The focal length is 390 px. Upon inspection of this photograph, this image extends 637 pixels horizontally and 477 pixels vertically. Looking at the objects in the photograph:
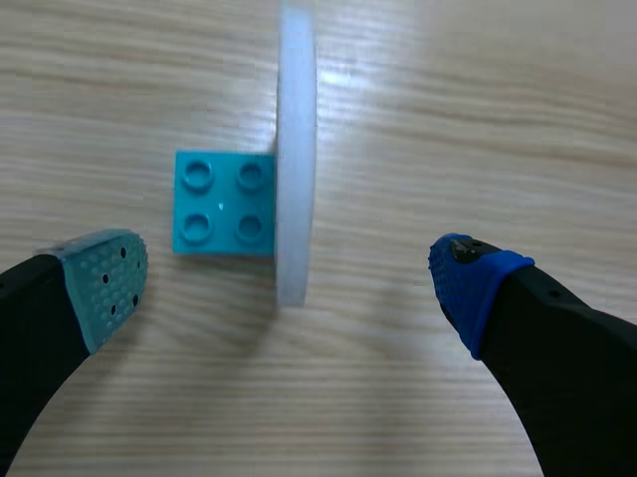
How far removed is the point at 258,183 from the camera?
0.415 ft

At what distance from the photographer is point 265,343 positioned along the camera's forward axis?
0.150m

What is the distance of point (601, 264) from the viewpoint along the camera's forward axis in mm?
183

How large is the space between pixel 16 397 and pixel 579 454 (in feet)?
0.353

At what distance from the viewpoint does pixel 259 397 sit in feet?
0.488

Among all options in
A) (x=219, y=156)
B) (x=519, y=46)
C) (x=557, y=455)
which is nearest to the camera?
(x=557, y=455)

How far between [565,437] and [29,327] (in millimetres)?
107

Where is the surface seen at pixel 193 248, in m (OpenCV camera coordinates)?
(-0.042, 0.004, 0.125)

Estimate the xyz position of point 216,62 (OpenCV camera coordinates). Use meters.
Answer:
(-0.043, -0.069, 0.153)

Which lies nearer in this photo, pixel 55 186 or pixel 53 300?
pixel 53 300

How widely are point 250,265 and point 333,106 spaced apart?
7.3 centimetres

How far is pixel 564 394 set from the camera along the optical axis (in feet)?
0.236

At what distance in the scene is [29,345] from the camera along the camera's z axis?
78mm

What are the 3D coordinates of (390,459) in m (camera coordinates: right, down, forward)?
(0.027, 0.091, 0.158)

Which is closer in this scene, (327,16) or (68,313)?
(68,313)

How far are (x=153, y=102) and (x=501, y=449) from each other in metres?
0.203

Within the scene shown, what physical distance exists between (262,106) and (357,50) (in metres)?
0.048

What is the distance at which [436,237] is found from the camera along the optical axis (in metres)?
0.167

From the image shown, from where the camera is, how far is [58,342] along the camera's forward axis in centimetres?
8.6

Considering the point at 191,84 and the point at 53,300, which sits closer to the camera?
the point at 53,300

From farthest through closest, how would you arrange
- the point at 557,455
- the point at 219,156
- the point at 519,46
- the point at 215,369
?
the point at 519,46
the point at 215,369
the point at 219,156
the point at 557,455

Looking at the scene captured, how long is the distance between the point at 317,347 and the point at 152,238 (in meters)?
0.075

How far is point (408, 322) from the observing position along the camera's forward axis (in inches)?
6.39
